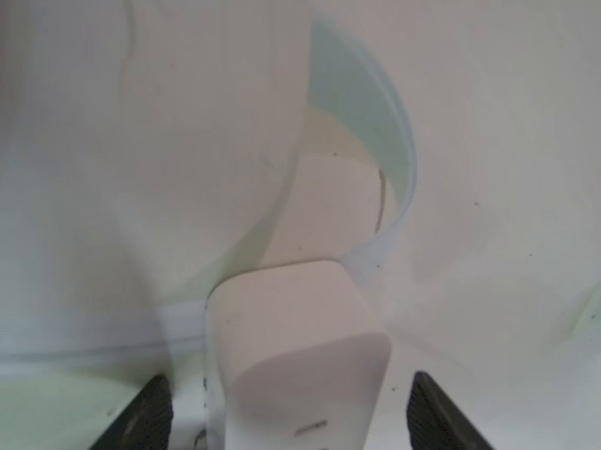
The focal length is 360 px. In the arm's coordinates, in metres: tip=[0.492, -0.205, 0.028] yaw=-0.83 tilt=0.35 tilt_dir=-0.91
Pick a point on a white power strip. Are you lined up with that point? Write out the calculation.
White power strip: pixel (291, 321)
Spot straight below the gripper: (293, 396)
Error right in the image: about -0.002 m
Error up in the image: about 0.032 m
Image right, in the arm's axes = (cos(yaw), sin(yaw)) = (cos(-0.83), sin(-0.83)) = (0.675, -0.738)
Image up, in the arm's axes = (-sin(yaw), cos(yaw)) = (0.738, 0.675)
Move = error right * image right + error up * image up = -0.002 * (0.675, -0.738) + 0.032 * (0.738, 0.675) = (0.022, 0.023) m
Goal = tip + move = (0.492, -0.205) + (0.022, 0.023) = (0.514, -0.182) m
Distance to move = sqrt(0.022^2 + 0.023^2) = 0.032 m
Lined up (within 0.02 m)? 0.032 >= 0.02, so no
